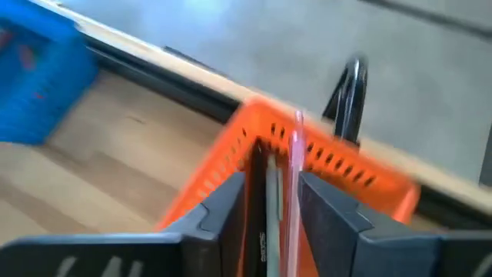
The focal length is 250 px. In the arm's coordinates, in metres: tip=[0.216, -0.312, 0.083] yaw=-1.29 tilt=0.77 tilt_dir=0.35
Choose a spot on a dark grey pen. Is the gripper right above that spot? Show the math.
Dark grey pen: pixel (270, 201)
Going straight down, the gripper lands at: (272, 207)
Gap right in the image: about -0.002 m
Gap up in the image: about 0.005 m
Image right, in the arm's axes = (cos(yaw), sin(yaw)) = (cos(-1.29), sin(-1.29)) = (0.277, -0.961)
Image up, in the arm's axes = (-sin(yaw), cos(yaw)) = (0.961, 0.277)
Move = gap right * image right + gap up * image up = -0.002 * (0.277, -0.961) + 0.005 * (0.961, 0.277) = (0.004, 0.003) m
New position = tip + move = (0.216, -0.312) + (0.004, 0.003) = (0.220, -0.309) m
Length of the move = sqrt(0.004^2 + 0.003^2) = 0.005 m
Lined up (within 0.02 m)? 0.005 < 0.02, so yes
